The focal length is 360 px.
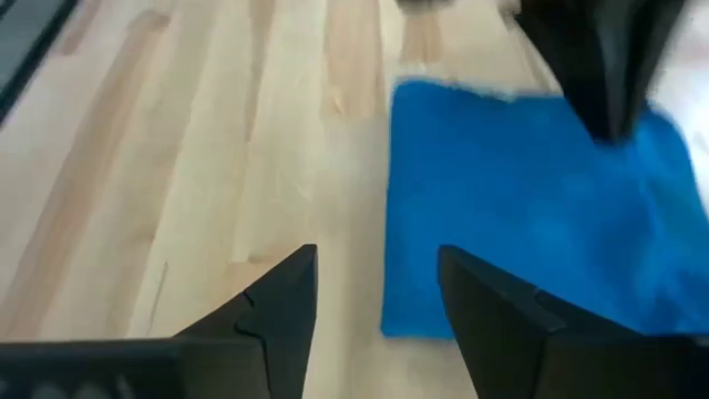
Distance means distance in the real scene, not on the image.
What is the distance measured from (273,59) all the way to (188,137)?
0.283 ft

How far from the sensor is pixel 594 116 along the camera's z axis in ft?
0.552

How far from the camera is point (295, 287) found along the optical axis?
2.95 inches

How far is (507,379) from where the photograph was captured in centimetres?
7.1

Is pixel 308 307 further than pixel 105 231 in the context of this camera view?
No

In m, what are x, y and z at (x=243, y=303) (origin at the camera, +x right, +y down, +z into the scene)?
(-0.020, 0.019, 0.067)

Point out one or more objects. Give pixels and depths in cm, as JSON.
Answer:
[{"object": "towel", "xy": [532, 200], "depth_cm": 18.7}]

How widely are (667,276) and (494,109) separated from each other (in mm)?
120

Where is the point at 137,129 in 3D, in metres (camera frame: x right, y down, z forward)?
(-0.146, -0.047, 0.244)

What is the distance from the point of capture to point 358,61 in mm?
259

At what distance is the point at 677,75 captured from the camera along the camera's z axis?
225 millimetres

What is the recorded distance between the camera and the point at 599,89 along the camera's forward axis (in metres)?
0.159

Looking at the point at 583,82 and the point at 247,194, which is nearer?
the point at 583,82

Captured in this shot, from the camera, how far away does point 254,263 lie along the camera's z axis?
187 mm

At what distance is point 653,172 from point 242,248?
22.0 centimetres

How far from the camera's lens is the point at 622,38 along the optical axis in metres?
0.147

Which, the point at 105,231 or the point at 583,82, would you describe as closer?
the point at 583,82

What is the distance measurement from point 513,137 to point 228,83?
0.195m
